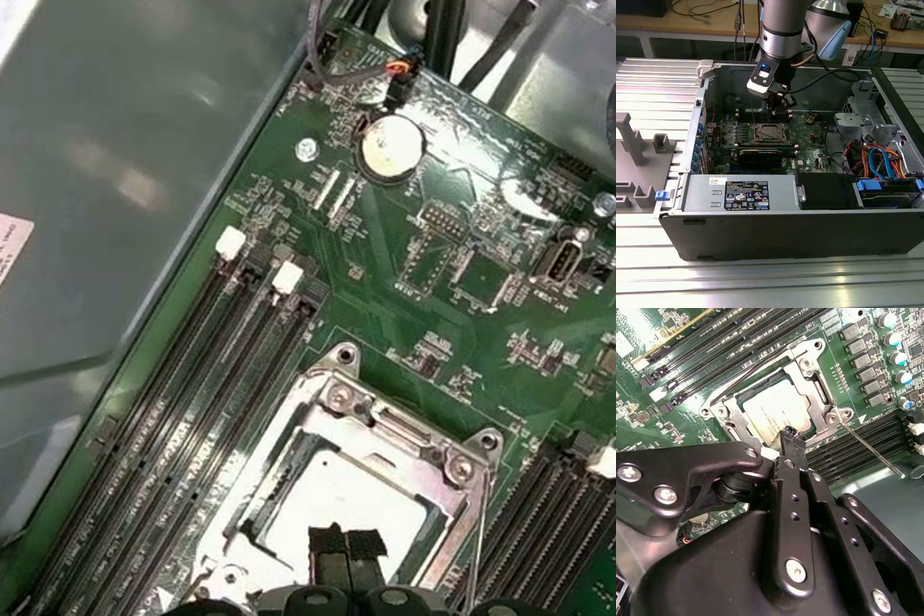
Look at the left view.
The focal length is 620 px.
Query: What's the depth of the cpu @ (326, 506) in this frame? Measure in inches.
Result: 7.8 inches
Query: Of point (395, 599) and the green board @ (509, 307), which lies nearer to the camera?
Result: point (395, 599)
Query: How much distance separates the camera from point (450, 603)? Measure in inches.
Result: 7.9 inches
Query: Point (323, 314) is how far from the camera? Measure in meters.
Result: 0.205 meters
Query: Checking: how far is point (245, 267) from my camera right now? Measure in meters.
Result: 0.192 meters
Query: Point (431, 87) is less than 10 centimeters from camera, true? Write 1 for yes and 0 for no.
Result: 0
